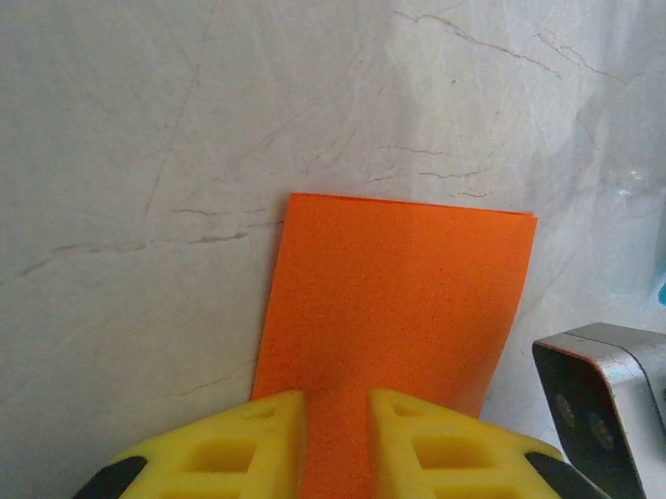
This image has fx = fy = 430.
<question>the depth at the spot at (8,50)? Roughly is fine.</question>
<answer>5 cm</answer>
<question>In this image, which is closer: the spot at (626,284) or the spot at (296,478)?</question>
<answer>the spot at (296,478)</answer>
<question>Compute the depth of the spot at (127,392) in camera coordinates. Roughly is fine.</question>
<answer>7 cm</answer>
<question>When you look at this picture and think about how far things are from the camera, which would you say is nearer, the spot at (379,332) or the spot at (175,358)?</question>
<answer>the spot at (175,358)</answer>
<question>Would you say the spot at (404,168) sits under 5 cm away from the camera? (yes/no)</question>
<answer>no</answer>
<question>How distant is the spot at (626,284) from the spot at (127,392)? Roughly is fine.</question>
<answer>26 cm</answer>
